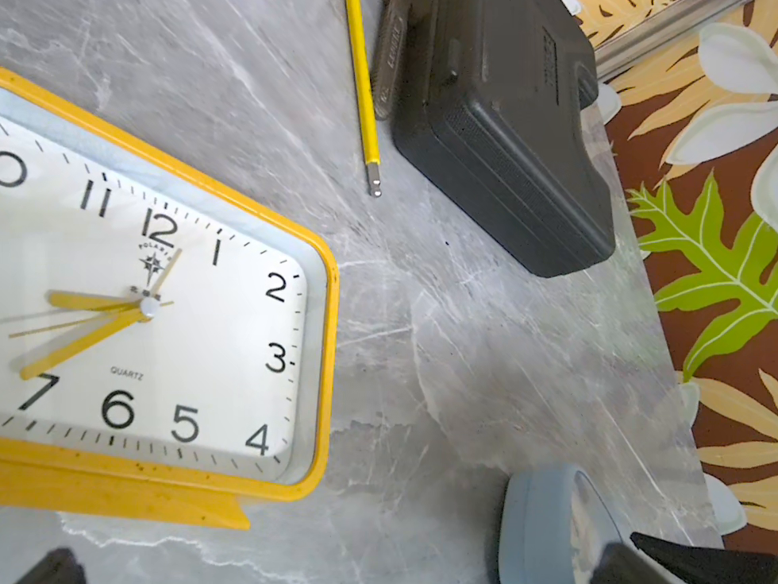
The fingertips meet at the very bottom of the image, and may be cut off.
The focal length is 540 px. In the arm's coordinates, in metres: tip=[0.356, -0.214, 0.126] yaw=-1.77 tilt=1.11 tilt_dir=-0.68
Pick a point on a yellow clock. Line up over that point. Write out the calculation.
Yellow clock: at (67, 337)
Going straight down, the gripper lands at: (95, 567)
Error right in the image: about -0.031 m
Error up in the image: about 0.057 m
Image right, in the arm's axes = (cos(yaw), sin(yaw)) = (cos(-1.77), sin(-1.77)) = (-0.198, -0.980)
Image up, in the arm's axes = (-sin(yaw), cos(yaw)) = (0.980, -0.198)
Move = error right * image right + error up * image up = -0.031 * (-0.198, -0.980) + 0.057 * (0.980, -0.198) = (0.062, 0.019) m
Target = tip + move = (0.356, -0.214) + (0.062, 0.019) = (0.418, -0.195) m
Distance to move = sqrt(0.062^2 + 0.019^2) = 0.065 m
Lined up already (within 0.02 m)? 0.065 >= 0.02, so no
